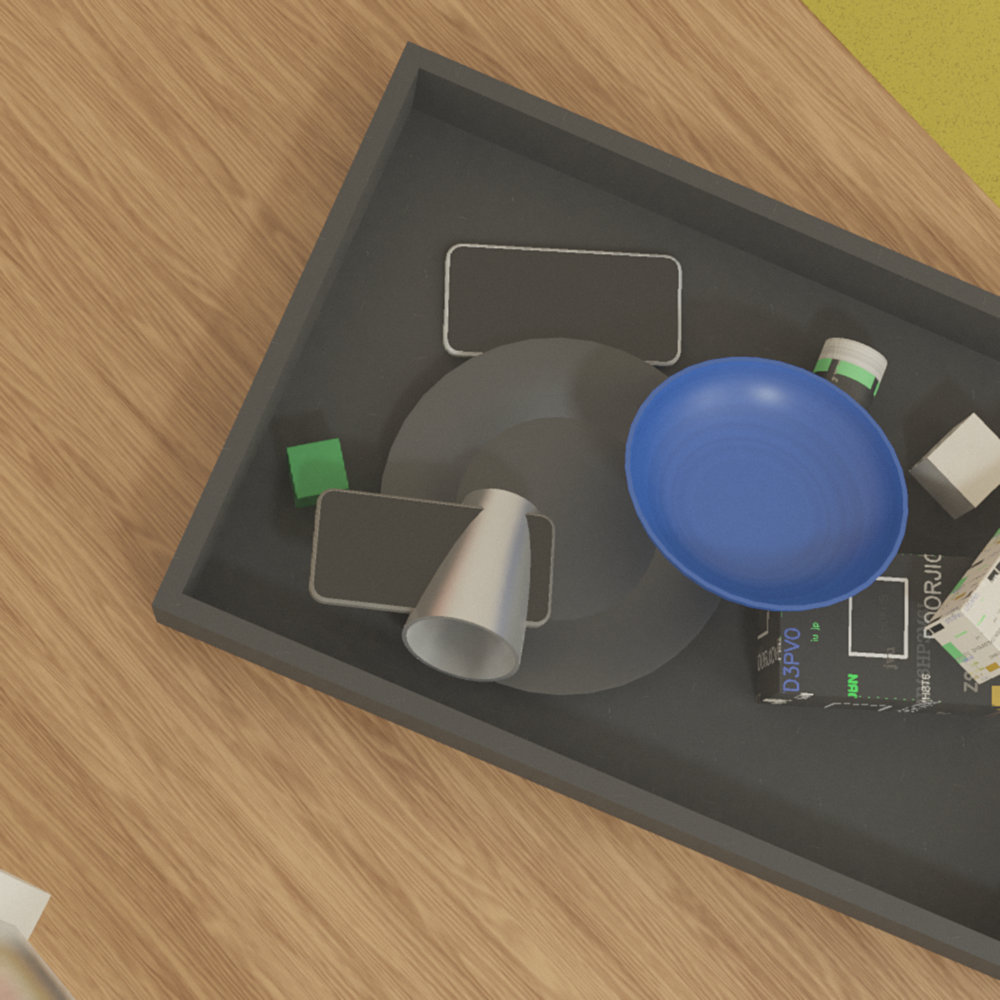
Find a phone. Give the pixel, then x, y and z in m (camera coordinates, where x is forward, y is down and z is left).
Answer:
(404,550), at (1.398, 0.031, 0.059)

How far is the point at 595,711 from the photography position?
1.46 meters

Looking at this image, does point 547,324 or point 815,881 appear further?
point 547,324

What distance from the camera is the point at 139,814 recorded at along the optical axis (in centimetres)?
142.0

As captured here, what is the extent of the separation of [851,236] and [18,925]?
71.4 centimetres

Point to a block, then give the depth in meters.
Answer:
[315, 470], 1.436 meters

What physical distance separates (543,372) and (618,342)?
5.6cm

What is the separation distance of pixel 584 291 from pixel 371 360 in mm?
149

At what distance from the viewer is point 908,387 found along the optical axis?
1523 millimetres

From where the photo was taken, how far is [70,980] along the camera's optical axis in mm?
1396

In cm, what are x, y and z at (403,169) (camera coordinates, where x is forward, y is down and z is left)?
(151.6, -22.1, 6.5)

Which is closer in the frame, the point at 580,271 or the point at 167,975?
the point at 167,975

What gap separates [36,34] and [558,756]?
596 millimetres

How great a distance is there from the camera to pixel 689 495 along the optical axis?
1.43 meters

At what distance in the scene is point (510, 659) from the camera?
140.8cm

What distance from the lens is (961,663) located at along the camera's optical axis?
1.39 metres

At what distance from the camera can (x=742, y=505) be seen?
1431 mm

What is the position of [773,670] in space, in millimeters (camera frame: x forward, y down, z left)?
(1427, 108, -173)

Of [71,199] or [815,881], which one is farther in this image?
[71,199]
